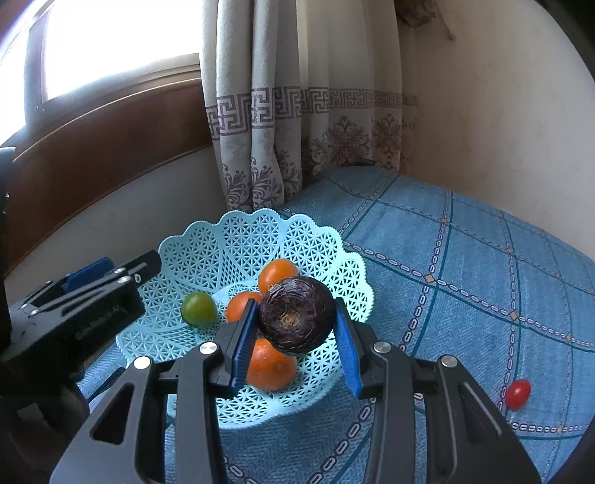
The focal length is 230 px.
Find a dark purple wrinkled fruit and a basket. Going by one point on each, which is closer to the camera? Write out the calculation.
Dark purple wrinkled fruit: pixel (298, 316), depth ≈ 10.6 cm
Basket: pixel (219, 259), depth ≈ 25.1 cm
Comparison: 10.6 < 25.1
Closer to the camera: dark purple wrinkled fruit
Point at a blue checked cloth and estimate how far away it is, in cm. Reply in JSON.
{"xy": [465, 279], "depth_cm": 21.7}
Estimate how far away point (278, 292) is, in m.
0.112
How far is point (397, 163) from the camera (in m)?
0.674
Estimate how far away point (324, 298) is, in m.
0.109
